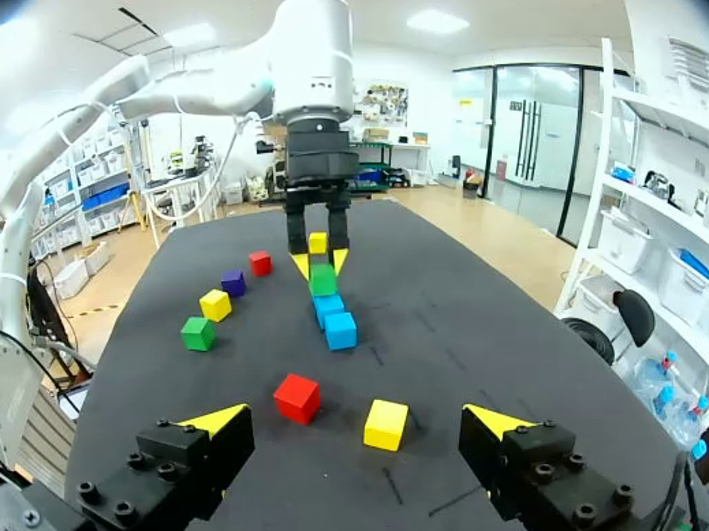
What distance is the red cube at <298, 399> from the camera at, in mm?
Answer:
Roughly 233 mm.
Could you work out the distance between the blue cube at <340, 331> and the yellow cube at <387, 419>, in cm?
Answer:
Roughly 12.2 cm.
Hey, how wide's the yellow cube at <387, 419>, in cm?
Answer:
Roughly 2.8 cm.
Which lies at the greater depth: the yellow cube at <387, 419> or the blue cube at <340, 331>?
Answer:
The blue cube.
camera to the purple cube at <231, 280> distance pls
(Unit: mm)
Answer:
Roughly 392 mm.
